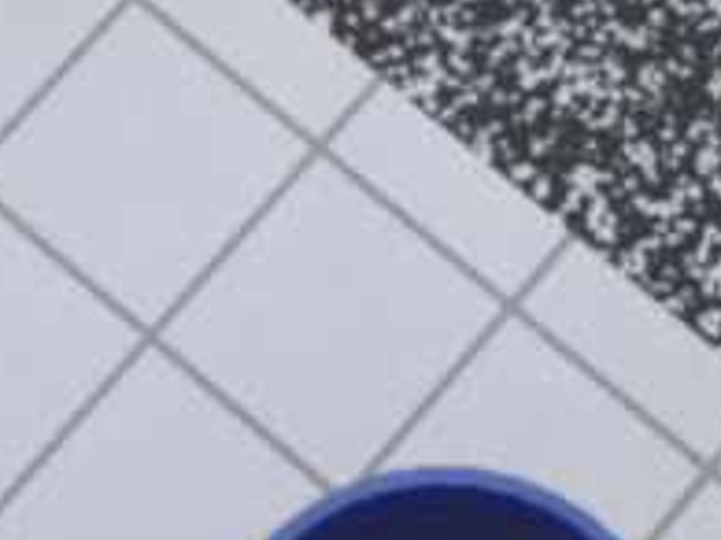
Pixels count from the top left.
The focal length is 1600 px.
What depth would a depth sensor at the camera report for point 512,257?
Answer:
~35.4 centimetres
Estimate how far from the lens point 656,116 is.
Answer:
~35.9 centimetres
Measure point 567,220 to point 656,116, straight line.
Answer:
~3.1 centimetres
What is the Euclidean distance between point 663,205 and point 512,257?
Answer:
~3.6 centimetres
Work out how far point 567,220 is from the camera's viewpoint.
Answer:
~35.5 centimetres
